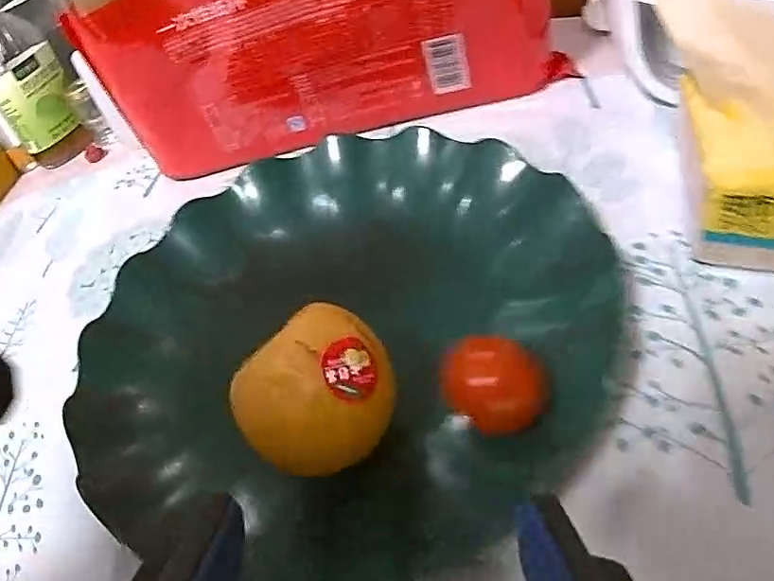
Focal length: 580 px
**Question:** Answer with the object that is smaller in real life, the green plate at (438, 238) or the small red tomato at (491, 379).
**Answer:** The small red tomato.

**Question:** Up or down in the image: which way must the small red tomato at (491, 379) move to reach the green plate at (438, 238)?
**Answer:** Up.

